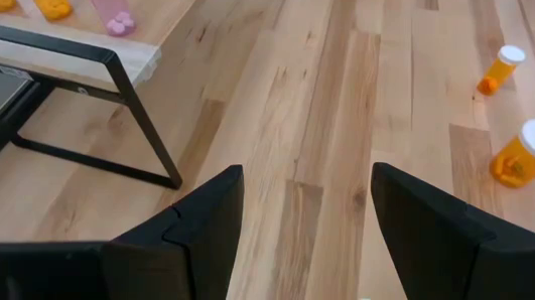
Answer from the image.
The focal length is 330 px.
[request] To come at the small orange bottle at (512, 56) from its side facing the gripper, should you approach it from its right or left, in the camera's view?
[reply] Left
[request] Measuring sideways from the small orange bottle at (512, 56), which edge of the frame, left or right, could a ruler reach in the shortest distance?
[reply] Right
